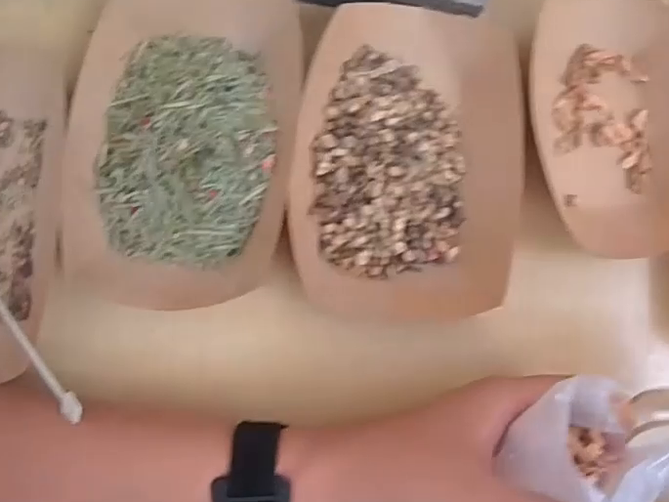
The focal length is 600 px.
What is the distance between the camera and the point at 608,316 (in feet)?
1.14

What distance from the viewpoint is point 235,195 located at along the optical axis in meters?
0.30

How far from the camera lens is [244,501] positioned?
0.25 m

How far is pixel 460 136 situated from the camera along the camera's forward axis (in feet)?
1.09

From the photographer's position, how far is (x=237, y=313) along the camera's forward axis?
0.29 m

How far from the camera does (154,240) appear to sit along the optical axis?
302 millimetres

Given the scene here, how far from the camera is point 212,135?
0.947ft

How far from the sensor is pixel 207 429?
268mm
